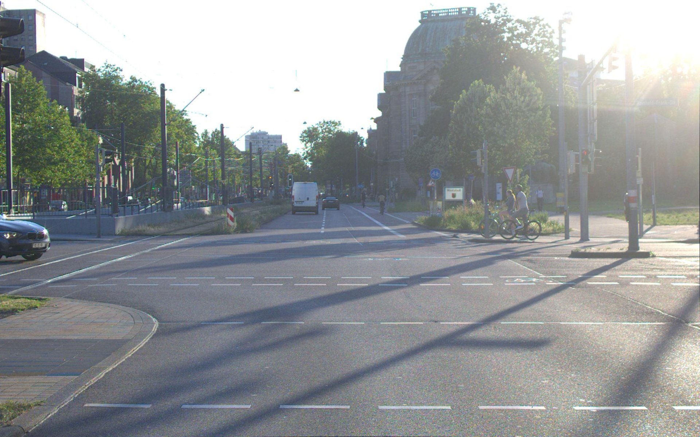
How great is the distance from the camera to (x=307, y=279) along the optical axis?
74.3ft

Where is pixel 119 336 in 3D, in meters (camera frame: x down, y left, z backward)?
(1.30, 2.44, -13.38)

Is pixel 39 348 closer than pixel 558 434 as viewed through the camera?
No

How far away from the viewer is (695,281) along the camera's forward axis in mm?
22009

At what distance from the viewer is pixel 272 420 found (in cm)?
850

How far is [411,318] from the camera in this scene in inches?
614

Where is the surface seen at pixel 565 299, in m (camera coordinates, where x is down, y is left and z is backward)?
(1.24, -3.18, -18.27)

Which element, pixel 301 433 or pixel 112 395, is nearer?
pixel 301 433

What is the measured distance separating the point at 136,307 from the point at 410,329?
449cm

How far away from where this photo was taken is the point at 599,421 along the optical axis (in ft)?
28.2

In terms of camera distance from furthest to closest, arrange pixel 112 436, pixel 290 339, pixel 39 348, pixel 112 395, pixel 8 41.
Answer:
pixel 290 339
pixel 39 348
pixel 8 41
pixel 112 395
pixel 112 436

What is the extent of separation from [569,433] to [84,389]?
12.5 ft

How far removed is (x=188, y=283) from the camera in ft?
70.4

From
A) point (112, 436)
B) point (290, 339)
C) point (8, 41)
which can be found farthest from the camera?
point (290, 339)

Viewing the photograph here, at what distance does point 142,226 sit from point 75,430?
41.3 metres

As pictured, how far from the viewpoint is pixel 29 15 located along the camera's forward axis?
11.5m

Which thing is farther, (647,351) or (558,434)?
(647,351)

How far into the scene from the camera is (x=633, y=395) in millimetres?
9642

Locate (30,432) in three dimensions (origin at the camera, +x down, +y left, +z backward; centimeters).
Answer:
(137, 200, -789)

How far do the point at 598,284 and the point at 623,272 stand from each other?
11.0 ft

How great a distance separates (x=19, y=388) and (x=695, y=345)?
6980 mm

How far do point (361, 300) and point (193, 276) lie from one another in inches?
248

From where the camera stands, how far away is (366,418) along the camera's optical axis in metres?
8.59
